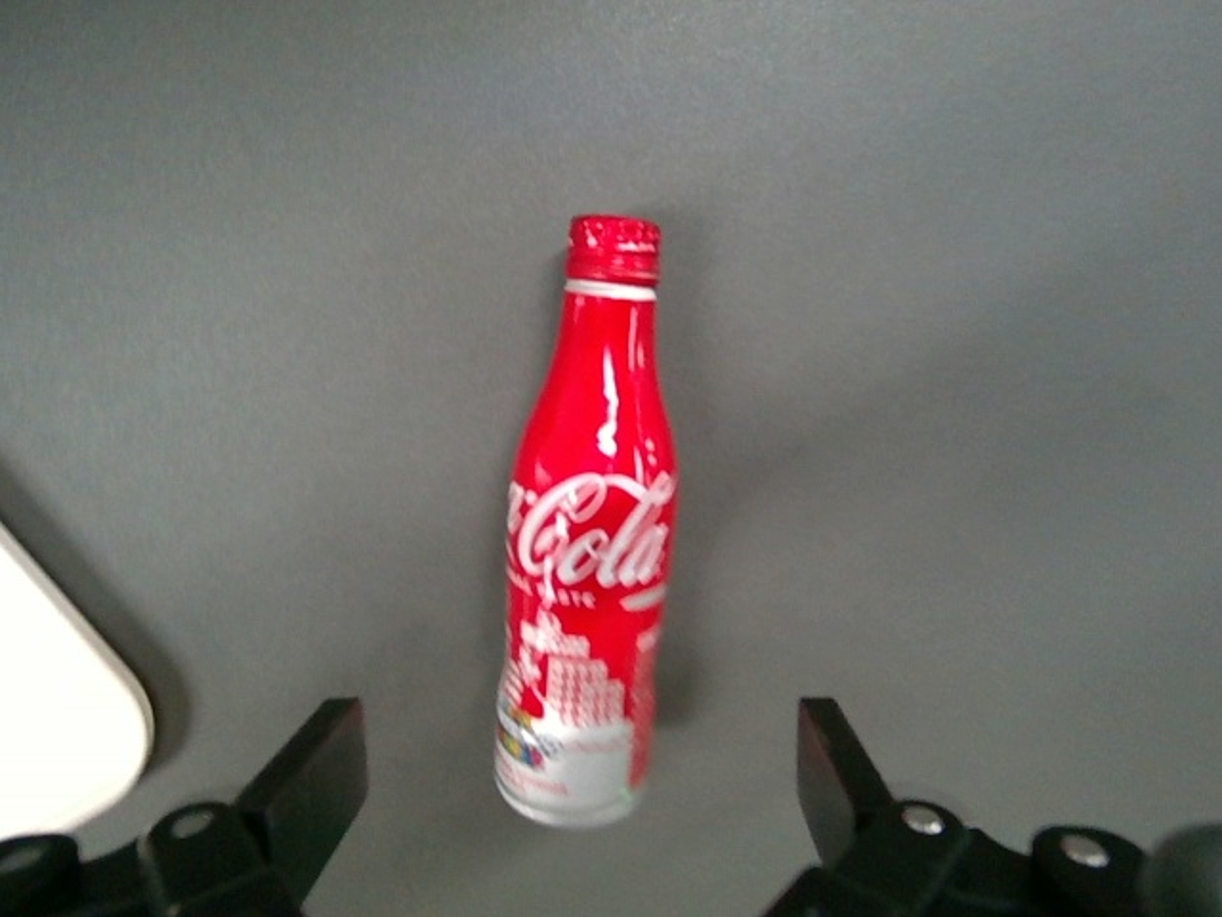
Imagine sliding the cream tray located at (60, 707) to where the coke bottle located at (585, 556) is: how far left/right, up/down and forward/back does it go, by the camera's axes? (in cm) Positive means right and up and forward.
18.3, 5.8, -4.3

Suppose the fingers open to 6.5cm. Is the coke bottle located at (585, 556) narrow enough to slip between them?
yes

